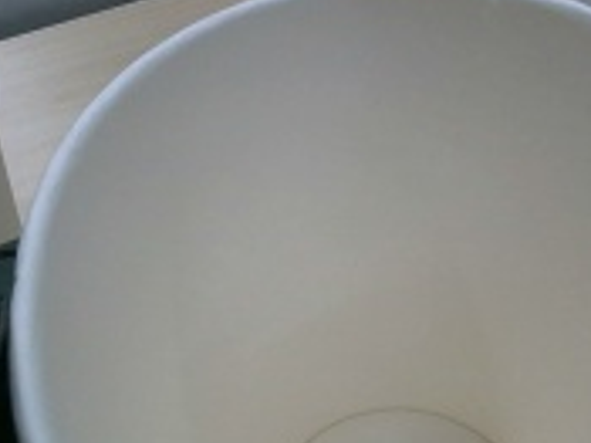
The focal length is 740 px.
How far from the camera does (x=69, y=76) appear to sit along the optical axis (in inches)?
14.23

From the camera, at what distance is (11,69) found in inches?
14.54

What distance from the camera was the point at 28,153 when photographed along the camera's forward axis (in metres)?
0.310

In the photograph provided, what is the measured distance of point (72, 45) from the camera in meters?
0.385

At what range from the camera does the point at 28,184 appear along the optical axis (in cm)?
29.3
